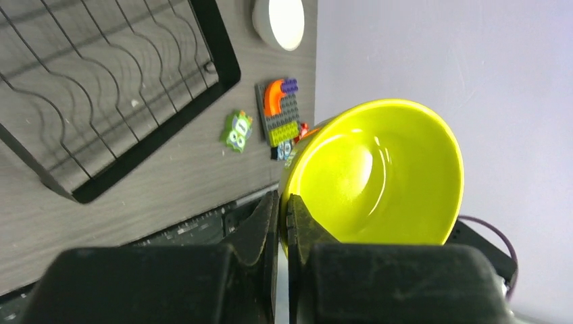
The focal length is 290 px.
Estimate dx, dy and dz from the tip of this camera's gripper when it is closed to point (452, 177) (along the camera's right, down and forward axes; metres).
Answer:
(0.099, -0.010, 0.019)

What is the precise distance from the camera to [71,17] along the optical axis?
299 millimetres

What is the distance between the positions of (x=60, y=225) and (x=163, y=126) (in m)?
0.166

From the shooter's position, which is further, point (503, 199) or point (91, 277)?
point (503, 199)

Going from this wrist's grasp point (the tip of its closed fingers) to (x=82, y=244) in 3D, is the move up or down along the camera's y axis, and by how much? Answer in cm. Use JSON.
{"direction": "down", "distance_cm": 8.1}

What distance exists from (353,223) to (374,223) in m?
0.014

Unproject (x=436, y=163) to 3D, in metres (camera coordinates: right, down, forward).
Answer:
(0.089, 0.000, 0.173)

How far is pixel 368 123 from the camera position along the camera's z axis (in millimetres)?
173

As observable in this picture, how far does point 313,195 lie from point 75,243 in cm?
32.9

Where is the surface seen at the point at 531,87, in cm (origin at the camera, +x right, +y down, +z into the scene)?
(48.8, -15.3, 57.4)

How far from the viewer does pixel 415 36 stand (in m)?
0.666

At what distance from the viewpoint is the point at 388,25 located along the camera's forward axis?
0.692 metres

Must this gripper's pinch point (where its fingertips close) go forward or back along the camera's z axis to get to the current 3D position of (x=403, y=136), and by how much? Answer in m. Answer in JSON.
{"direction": "forward", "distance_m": 0.024}

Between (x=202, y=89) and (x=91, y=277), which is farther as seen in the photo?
(x=202, y=89)

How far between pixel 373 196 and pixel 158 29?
0.351m

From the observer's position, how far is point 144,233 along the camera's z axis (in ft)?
1.395

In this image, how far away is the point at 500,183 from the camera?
632 mm

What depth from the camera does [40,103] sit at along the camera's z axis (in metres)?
0.288

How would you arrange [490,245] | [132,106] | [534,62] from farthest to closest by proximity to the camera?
[534,62] > [490,245] > [132,106]

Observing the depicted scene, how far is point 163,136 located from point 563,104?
71.6 cm

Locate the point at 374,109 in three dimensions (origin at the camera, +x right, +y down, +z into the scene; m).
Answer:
(0.044, -0.027, 0.145)

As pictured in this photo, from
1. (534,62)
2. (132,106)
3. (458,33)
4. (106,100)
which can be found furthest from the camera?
(458,33)

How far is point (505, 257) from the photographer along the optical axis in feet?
1.271

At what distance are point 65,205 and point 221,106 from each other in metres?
0.277

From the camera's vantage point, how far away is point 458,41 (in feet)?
2.050

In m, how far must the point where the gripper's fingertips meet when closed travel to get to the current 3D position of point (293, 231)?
0.058
